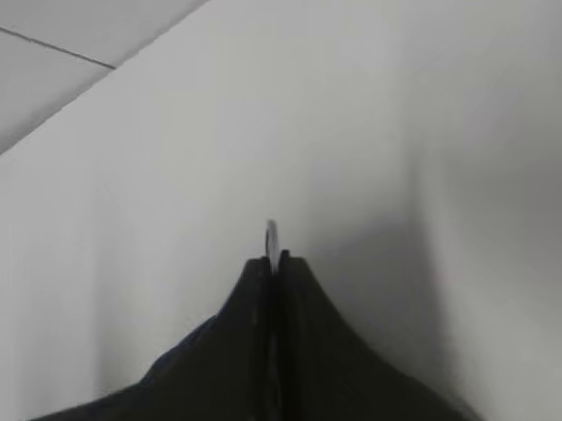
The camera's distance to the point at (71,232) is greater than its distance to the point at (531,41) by 262 mm.
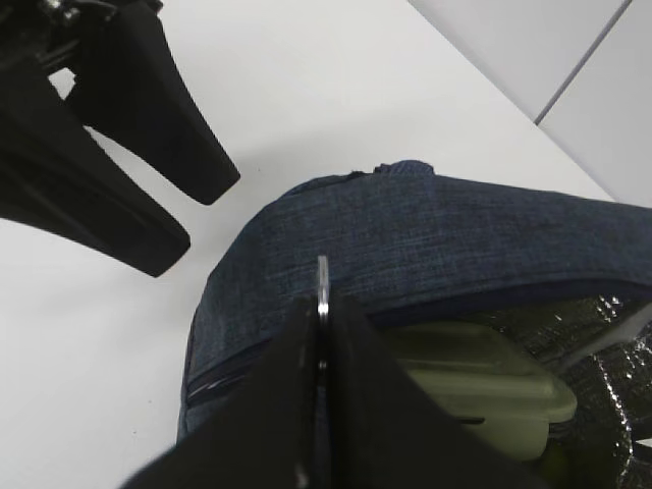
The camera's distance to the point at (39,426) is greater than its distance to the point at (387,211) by 106 mm.
